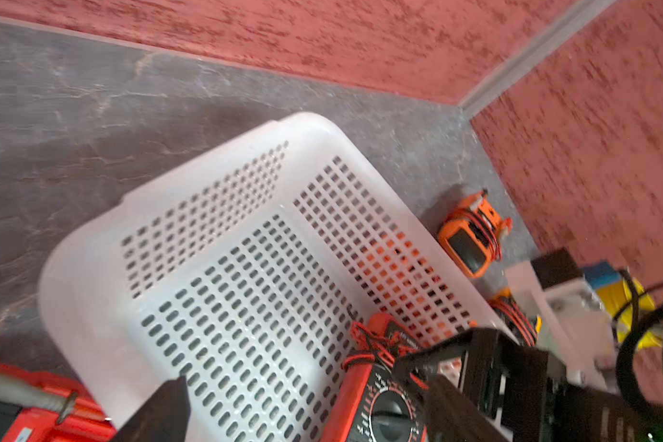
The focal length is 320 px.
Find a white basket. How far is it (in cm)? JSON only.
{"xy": [217, 282], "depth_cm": 30.2}
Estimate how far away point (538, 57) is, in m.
0.678
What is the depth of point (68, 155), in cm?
28.9
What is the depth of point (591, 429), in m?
0.168
